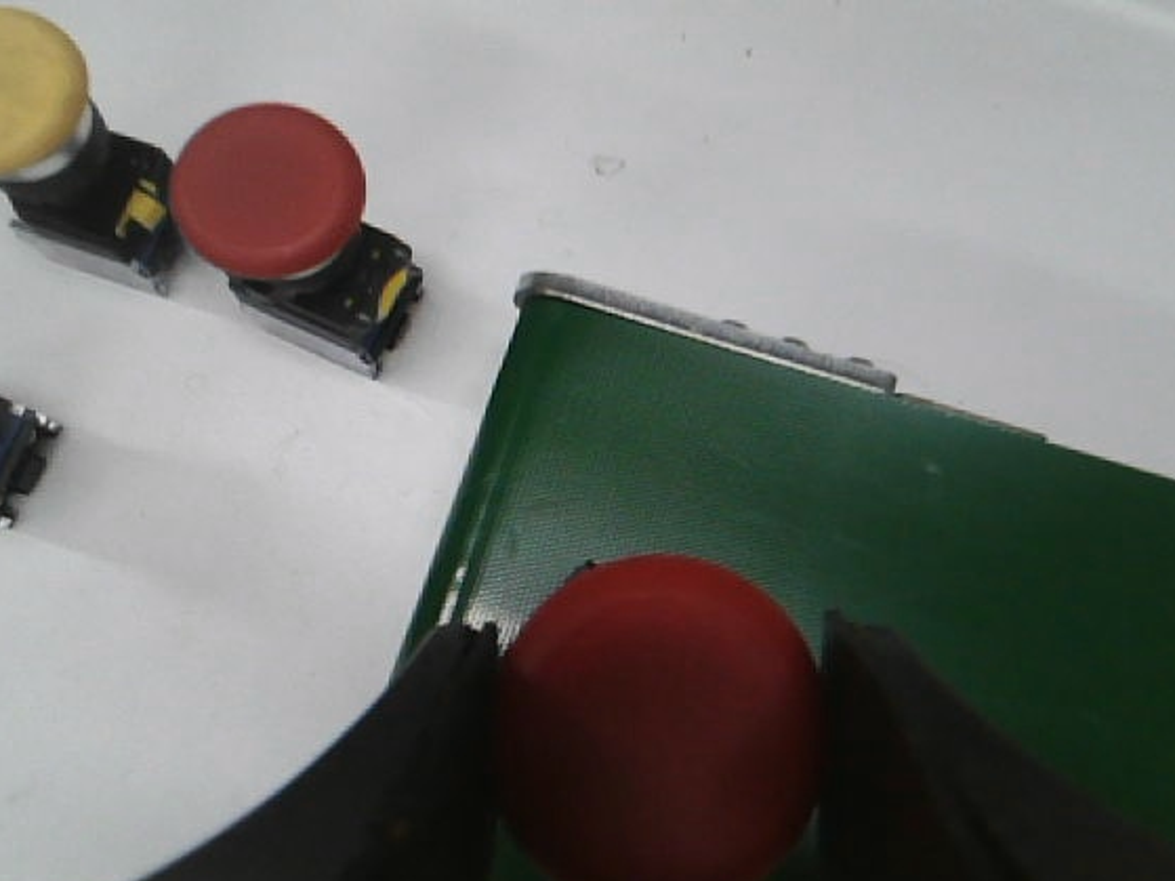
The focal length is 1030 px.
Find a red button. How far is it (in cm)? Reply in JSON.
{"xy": [656, 736], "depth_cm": 11.5}
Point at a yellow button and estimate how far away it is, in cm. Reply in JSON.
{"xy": [26, 89], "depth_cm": 20.7}
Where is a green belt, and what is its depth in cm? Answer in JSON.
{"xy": [988, 610], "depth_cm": 20.3}
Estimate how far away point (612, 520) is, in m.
0.203
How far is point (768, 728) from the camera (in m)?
0.116
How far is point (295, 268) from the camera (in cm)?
20.7
